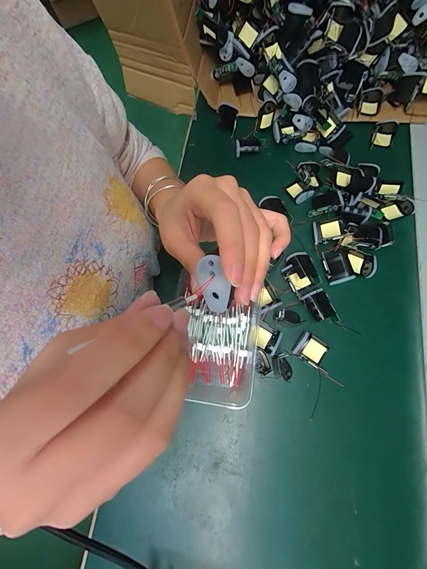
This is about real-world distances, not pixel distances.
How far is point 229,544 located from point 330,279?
355mm

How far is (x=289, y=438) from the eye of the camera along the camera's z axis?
0.317 m

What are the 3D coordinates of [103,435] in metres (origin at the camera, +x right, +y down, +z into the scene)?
(-0.036, 0.049, 0.079)

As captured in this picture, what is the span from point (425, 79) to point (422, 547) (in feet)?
2.137

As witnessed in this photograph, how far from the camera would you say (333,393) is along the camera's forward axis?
0.326 meters

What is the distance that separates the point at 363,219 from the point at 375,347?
0.610 ft

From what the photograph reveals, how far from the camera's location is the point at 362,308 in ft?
1.152

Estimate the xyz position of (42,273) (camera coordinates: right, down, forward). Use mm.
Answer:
(-128, -8, 181)

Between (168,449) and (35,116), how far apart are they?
0.365 metres

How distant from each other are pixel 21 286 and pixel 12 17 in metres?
0.182

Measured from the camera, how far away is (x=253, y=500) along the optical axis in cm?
29.6

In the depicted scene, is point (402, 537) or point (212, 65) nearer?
point (402, 537)

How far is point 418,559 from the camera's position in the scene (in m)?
0.271

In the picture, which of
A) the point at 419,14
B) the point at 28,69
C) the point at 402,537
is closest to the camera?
the point at 28,69

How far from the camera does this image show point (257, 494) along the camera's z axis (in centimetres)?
29.7

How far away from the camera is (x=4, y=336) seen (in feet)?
0.553

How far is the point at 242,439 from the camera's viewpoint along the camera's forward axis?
31.6cm

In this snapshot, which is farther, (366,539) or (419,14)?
(419,14)

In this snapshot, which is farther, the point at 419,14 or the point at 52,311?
the point at 419,14

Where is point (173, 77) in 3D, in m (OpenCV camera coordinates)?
(-0.069, -0.356, 0.420)

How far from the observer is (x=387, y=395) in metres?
0.319

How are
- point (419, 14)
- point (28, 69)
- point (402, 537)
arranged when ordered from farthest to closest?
point (419, 14) > point (402, 537) > point (28, 69)

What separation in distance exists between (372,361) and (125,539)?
37.9 centimetres
